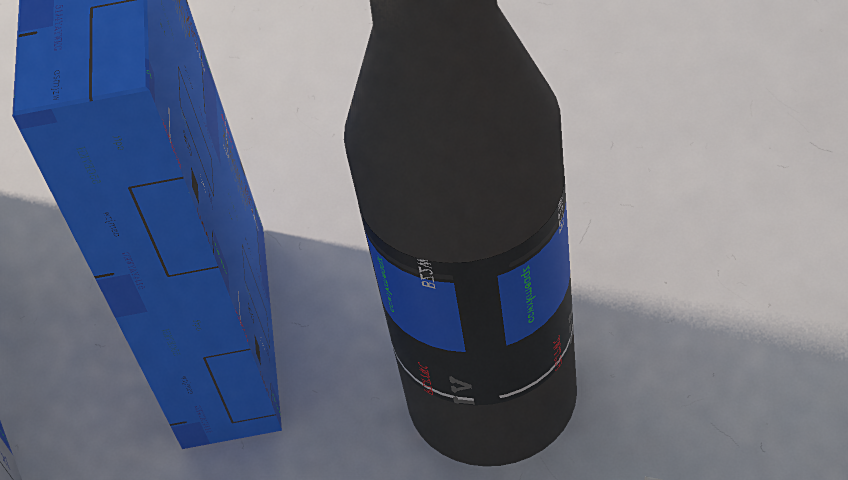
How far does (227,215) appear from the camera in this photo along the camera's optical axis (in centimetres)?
45.4

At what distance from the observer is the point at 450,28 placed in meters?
0.334

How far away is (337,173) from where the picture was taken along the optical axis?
22.11 inches

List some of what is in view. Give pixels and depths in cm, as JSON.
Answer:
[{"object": "box", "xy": [154, 202], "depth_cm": 38.8}]

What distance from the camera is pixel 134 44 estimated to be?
0.365 metres

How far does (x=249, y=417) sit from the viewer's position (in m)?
0.480

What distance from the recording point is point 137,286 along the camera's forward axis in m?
0.416

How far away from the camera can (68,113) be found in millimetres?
357

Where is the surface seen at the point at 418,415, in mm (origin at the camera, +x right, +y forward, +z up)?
(-2, 469, -59)

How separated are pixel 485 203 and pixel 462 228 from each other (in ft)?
0.035

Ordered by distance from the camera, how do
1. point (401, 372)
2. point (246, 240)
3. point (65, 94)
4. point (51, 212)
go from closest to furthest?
point (65, 94)
point (401, 372)
point (246, 240)
point (51, 212)

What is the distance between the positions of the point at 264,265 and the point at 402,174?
177mm

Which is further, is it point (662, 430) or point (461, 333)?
point (662, 430)

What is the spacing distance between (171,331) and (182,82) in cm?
7.9

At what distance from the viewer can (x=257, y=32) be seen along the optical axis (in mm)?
619

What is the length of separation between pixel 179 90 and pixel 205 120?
4.1cm

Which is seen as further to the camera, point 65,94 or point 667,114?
point 667,114

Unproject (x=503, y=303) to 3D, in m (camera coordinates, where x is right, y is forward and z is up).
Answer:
(0.023, 0.400, -0.018)
